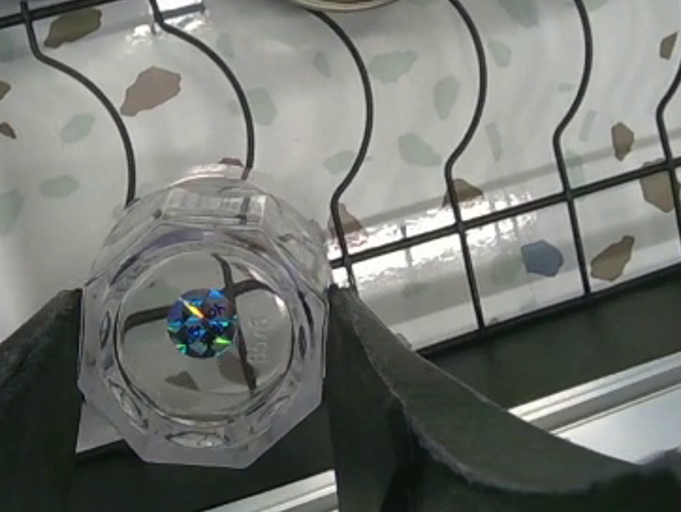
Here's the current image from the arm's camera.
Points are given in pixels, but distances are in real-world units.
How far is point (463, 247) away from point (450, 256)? Approx. 0.5 cm.
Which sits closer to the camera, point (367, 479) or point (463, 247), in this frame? Point (367, 479).
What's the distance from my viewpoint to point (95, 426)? Approx. 20.5 cm.
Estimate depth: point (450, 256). Approx. 24.7 cm.
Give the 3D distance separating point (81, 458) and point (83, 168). Approx. 8.4 cm.
